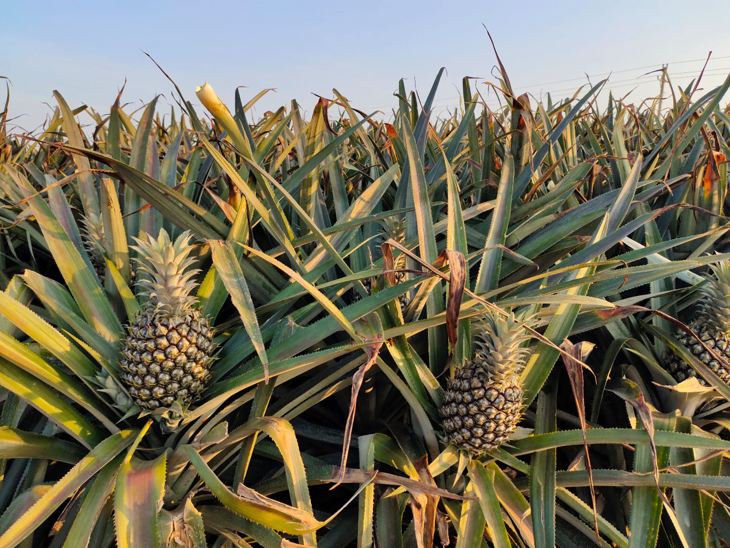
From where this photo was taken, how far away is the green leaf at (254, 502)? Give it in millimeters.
680 millimeters
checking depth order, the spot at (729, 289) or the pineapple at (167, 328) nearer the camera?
The pineapple at (167, 328)
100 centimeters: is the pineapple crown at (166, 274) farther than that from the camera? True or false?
False
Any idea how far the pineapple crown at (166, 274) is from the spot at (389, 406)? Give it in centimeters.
52.0 centimeters
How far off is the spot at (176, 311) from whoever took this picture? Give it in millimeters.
812 millimeters
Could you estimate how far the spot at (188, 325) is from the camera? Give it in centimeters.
80.9 centimeters
